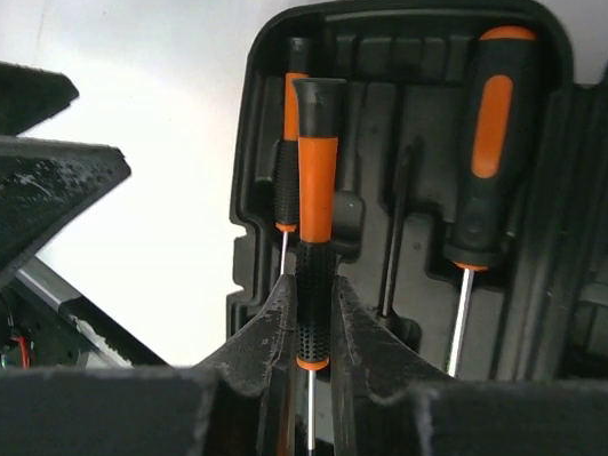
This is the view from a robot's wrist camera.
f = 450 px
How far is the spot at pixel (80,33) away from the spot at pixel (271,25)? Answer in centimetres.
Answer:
17 centimetres.
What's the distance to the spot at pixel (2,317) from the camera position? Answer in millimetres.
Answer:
375 millimetres.
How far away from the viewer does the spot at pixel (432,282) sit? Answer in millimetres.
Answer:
201 millimetres.
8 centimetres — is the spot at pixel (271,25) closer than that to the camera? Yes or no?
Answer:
No.
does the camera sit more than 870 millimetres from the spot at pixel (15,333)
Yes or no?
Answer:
No.
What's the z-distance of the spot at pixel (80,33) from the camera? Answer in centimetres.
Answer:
31 centimetres.
